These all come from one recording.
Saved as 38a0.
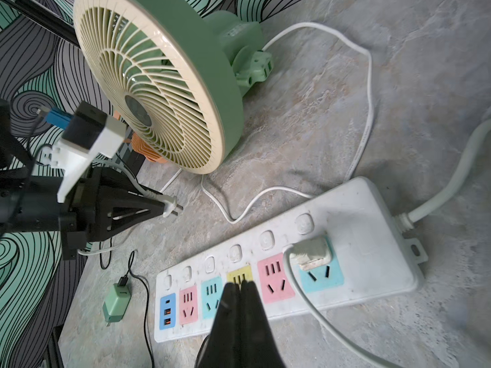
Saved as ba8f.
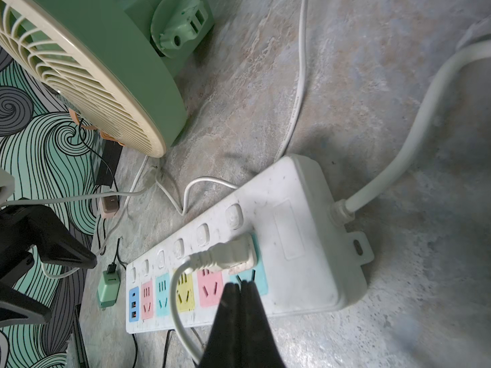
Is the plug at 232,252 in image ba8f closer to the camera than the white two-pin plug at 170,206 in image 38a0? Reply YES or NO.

YES.

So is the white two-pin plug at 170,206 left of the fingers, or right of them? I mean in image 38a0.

Left.

